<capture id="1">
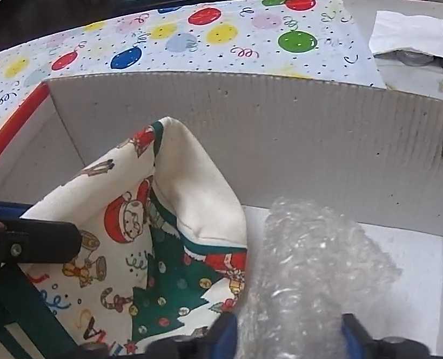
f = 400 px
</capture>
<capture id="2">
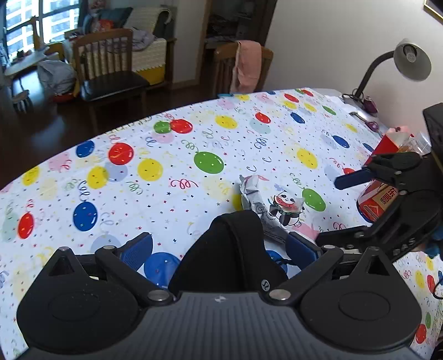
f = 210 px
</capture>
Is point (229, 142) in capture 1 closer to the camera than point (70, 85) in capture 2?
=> Yes.
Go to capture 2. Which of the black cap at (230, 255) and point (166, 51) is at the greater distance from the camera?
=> Point (166, 51).
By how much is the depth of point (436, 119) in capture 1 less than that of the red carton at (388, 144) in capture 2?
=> 15.0 centimetres.
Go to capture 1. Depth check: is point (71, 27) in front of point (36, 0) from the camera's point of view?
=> Yes.
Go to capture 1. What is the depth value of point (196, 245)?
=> Approximately 23.4 centimetres.
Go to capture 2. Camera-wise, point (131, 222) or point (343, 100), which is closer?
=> Point (131, 222).
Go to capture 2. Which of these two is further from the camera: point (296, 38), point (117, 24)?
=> Point (117, 24).
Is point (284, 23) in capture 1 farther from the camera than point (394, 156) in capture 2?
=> Yes.
